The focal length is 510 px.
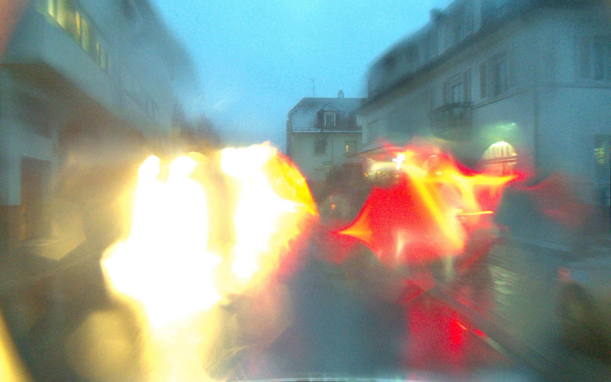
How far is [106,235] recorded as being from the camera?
16174mm

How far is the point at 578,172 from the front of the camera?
59.5 ft

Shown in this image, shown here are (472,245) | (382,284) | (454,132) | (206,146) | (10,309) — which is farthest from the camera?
(206,146)

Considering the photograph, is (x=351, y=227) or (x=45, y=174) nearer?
(x=45, y=174)

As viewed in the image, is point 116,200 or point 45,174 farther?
point 116,200

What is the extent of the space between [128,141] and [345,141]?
2731 cm

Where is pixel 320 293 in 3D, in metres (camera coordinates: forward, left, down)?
(7.32, -0.14, 1.43)

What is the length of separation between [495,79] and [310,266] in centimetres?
1483

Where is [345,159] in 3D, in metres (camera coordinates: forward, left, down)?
(50.98, -3.48, -2.64)

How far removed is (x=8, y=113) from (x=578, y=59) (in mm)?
17917

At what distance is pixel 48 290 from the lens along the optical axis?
49.6 ft

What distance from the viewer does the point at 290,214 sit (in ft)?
104

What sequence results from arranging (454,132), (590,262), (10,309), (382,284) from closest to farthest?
(590,262), (382,284), (10,309), (454,132)

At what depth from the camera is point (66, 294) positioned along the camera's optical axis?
18884 mm

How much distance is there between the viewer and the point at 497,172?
2271 centimetres

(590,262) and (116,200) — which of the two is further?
(116,200)

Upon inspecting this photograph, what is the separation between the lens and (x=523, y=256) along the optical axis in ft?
32.8

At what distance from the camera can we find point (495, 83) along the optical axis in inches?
839

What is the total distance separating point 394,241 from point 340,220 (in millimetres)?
9418

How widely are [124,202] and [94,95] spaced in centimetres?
1023

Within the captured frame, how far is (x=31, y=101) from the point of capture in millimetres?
13665

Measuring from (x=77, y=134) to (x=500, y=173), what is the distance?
56.6ft

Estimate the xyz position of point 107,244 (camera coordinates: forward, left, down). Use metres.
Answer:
(14.05, 5.55, 1.48)
